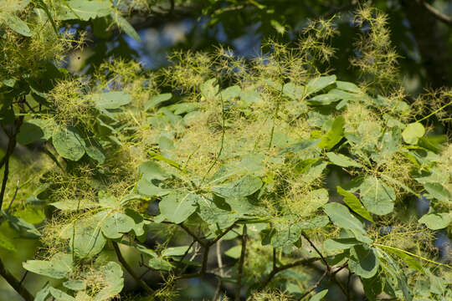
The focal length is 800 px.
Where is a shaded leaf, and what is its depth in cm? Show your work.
Pixel: (354, 203)
Edge pixels: (336, 186), (372, 221)
Size in the image = √((372 − 336)² + (221 − 186)²) = 50 px
Real size ≈ 5.8 cm
Depth = focal length × real size ÷ size in the image = 800 × 5.8 ÷ 50 = 92.8 cm
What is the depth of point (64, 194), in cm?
99.8
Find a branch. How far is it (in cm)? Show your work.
Pixel: (285, 268)
Edge pixels: (257, 288), (320, 257)
Size in the image = √((320 − 257)² + (288 − 257)²) = 70 px
Real size ≈ 9.3 cm
Depth = focal length × real size ÷ size in the image = 800 × 9.3 ÷ 70 = 106.3 cm
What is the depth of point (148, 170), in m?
0.917
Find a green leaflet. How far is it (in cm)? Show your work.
Pixel: (239, 187)
Edge pixels: (212, 191), (261, 182)
Size in the image = √((261 − 212)² + (191 − 182)²) = 50 px
Real size ≈ 5.6 cm
Depth = focal length × real size ÷ size in the image = 800 × 5.6 ÷ 50 = 89.6 cm
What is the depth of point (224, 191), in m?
0.887
